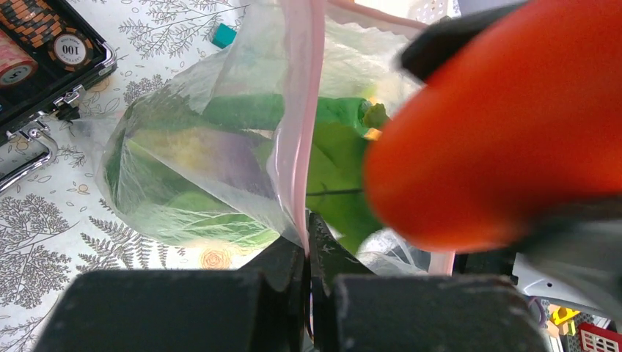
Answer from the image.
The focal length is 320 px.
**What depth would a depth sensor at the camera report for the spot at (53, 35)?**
It's roughly 280 millimetres from the lens.

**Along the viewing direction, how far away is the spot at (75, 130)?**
The spot at (75, 130) sits about 318 millimetres away.

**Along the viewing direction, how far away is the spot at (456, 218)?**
Its depth is about 85 millimetres.

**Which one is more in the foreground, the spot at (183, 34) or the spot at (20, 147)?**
The closer one is the spot at (20, 147).

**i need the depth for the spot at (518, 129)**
Estimated at 73 millimetres.

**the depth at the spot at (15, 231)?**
Somewhere near 292 millimetres.

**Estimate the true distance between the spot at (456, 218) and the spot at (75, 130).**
That's roughly 370 millimetres.

